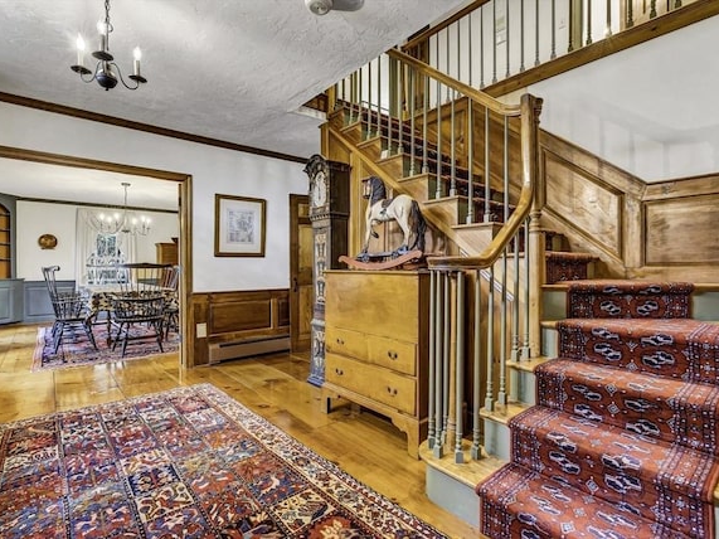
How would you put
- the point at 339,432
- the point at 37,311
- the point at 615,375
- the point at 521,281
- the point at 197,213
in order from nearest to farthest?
the point at 615,375
the point at 521,281
the point at 339,432
the point at 197,213
the point at 37,311

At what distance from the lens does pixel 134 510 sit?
1.68m

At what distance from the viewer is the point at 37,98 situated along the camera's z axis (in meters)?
3.25

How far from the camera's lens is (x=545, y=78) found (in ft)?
10.1

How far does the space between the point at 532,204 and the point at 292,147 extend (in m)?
3.46

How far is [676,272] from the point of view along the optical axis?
237 centimetres

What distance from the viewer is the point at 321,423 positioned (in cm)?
265

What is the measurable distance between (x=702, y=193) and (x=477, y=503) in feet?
7.33

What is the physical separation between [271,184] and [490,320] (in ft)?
12.3

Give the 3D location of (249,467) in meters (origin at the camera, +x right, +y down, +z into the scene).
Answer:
(-0.59, 1.07, 2.04)

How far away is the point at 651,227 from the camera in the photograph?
8.08ft

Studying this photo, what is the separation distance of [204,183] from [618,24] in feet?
13.3

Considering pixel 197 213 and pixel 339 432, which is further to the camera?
pixel 197 213

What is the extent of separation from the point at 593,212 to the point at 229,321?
379 cm

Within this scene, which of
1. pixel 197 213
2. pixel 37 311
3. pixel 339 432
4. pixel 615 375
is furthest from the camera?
pixel 37 311

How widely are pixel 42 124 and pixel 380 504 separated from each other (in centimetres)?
406

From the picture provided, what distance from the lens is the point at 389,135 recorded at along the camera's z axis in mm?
3035

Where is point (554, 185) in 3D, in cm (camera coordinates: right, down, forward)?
(148, -63, 289)

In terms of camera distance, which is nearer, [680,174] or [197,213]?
[680,174]

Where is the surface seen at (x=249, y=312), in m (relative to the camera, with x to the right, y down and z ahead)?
(-1.34, 0.53, 4.64)

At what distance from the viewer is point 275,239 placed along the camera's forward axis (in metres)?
4.90

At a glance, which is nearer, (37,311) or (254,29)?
(254,29)

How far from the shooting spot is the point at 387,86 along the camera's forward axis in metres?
4.92
